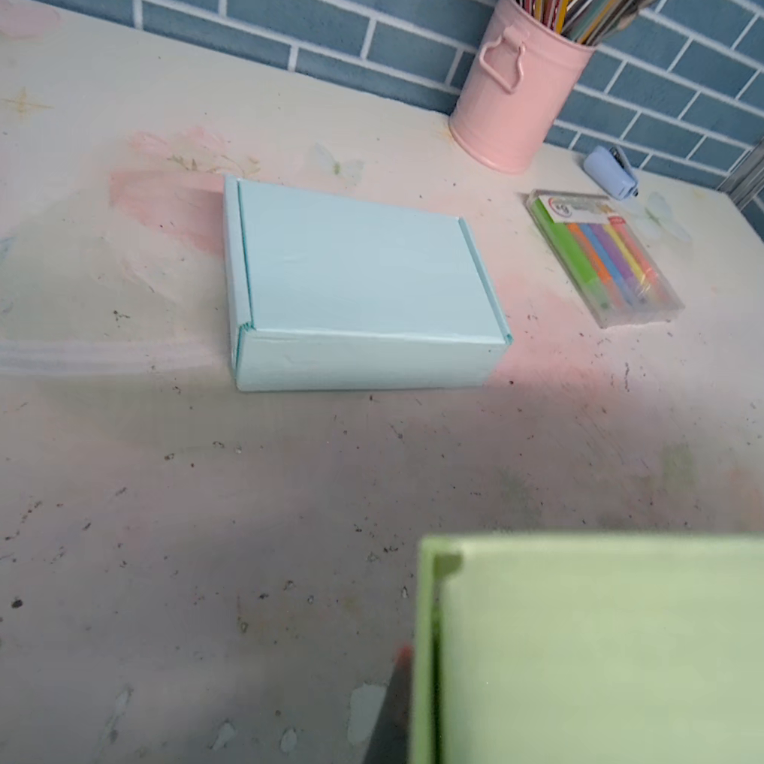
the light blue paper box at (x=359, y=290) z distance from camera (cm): 27.4
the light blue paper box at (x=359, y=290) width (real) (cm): 11.0
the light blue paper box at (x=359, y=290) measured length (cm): 15.4
